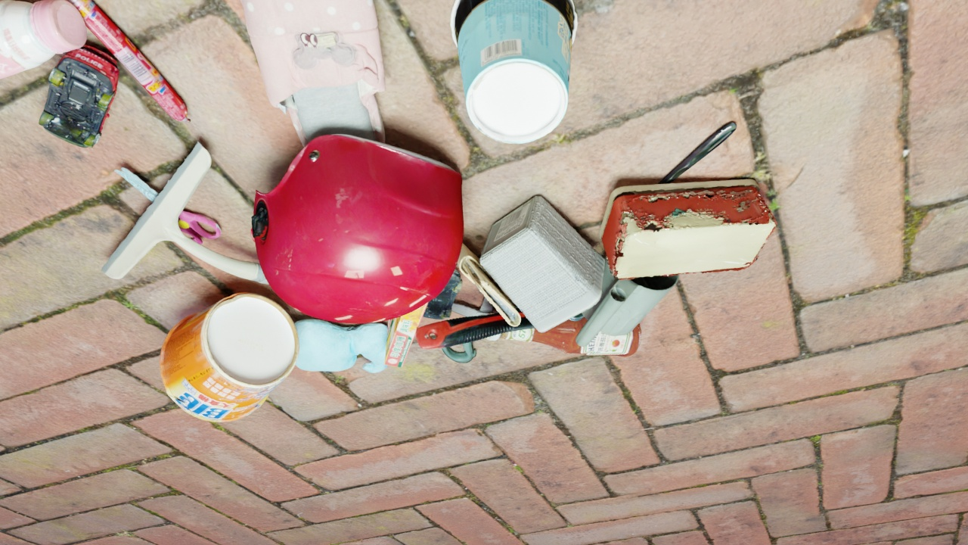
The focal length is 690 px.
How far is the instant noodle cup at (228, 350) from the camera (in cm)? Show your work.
Edges: (160, 357), (297, 357)
Actual span across the line of sight ~ 17.1 cm
Span in the image = 297 - 160 = 137 px
Depth = focal length * actual span / span in the image = 690 * 17.1 / 137 = 86.1 cm
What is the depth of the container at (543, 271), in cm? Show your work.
Edges: (503, 216), (585, 311)
Actual span across the line of sight ~ 14.0 cm
Span in the image = sqrt((585 - 503)**2 + (311 - 216)**2) = 125 px
Depth = focal length * actual span / span in the image = 690 * 14.0 / 125 = 77.3 cm
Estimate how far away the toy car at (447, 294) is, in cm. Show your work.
Edges: (455, 270), (437, 319)
Actual span across the line of sight ~ 6.6 cm
Span in the image = sqrt((455 - 437)**2 + (319 - 270)**2) = 52 px
Depth = focal length * actual span / span in the image = 690 * 6.6 / 52 = 87.6 cm
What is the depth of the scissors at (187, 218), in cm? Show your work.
Edges: (114, 171), (221, 234)
Actual span across the line of sight ~ 13.7 cm
Span in the image = sqrt((221 - 114)**2 + (234 - 171)**2) = 124 px
Depth = focal length * actual span / span in the image = 690 * 13.7 / 124 = 76.2 cm
